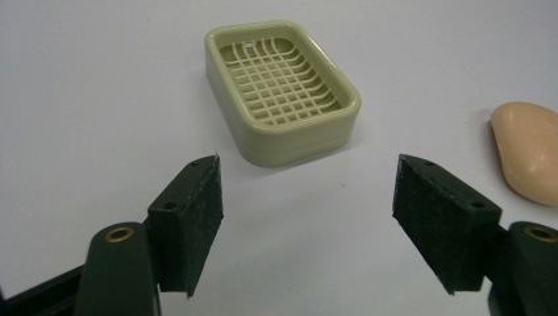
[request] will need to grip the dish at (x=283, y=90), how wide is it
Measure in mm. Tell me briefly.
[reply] The true width of the dish at (x=283, y=90) is 90 mm.
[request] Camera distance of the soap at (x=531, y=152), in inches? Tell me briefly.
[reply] Measured from the camera, the soap at (x=531, y=152) is 8 in away.
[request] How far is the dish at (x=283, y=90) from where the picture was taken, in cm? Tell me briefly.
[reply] Seen from the camera, the dish at (x=283, y=90) lies at a depth of 22 cm.
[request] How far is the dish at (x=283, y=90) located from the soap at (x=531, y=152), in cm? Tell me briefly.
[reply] Between the dish at (x=283, y=90) and the soap at (x=531, y=152), the distance is 18 cm.
